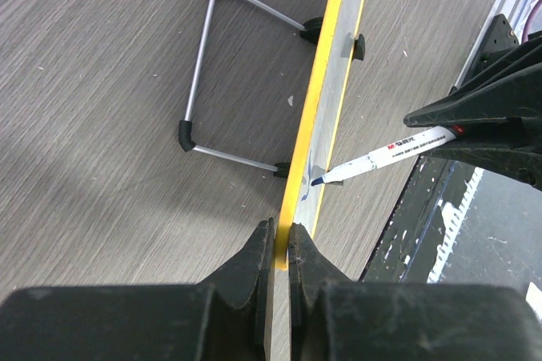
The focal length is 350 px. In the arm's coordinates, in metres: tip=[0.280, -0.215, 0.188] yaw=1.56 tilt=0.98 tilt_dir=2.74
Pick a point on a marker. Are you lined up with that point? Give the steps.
Marker: pixel (434, 137)
Where the gripper would land if lowered straight down: (182, 207)
Offset right in the image ≈ 0.089 m
Offset up in the image ≈ 0.045 m
Image right, in the arm's axes = (cos(yaw), sin(yaw)) = (cos(1.56), sin(1.56)) = (0.011, 1.000)
Image up, in the arm's axes = (-sin(yaw), cos(yaw)) = (-1.000, 0.011)
Move = offset right · image right + offset up · image up = 0.089 · (0.011, 1.000) + 0.045 · (-1.000, 0.011) = (-0.044, 0.089) m
New position = tip + move = (0.280, -0.215) + (-0.044, 0.089) = (0.236, -0.126) m
Distance to move = √((-0.044)² + 0.089²) = 0.099 m
Lined up (within 0.02 m)? 0.099 ≥ 0.02, so no
